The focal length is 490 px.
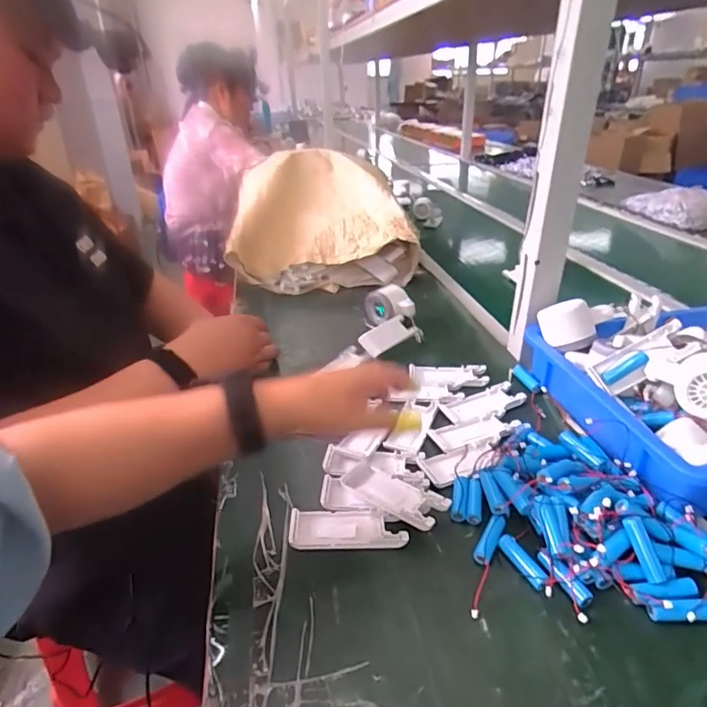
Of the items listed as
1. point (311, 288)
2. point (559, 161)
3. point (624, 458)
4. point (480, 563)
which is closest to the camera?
point (480, 563)

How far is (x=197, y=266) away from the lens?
176.7 cm

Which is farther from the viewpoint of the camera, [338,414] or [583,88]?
[583,88]

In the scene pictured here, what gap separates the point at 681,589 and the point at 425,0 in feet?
3.762

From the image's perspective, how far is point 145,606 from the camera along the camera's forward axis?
57.0 centimetres

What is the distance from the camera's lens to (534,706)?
0.325m

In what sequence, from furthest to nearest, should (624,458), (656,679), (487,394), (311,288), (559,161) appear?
(311,288)
(487,394)
(559,161)
(624,458)
(656,679)

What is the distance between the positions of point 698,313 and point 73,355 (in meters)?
0.818

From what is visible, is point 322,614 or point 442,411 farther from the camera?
point 442,411

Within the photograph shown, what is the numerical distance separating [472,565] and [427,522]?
50mm

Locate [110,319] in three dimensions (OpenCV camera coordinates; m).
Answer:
(-0.339, -0.047, 0.683)

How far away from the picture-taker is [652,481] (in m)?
0.443

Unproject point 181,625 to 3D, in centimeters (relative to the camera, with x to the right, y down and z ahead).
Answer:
(-20.0, 31.8, 57.1)

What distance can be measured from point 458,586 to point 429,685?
3.21 inches

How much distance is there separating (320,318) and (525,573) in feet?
2.017

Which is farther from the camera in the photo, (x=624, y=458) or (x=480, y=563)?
(x=624, y=458)

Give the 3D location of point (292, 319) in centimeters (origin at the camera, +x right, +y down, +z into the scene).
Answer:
(-11.7, -6.5, 93.4)

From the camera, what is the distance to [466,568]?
0.417m

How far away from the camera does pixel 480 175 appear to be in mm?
2211

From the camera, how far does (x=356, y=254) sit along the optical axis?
3.105 ft

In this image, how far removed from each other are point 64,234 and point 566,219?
26.68 inches

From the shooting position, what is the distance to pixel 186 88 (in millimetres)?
1660

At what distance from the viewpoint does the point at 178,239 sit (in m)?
1.779
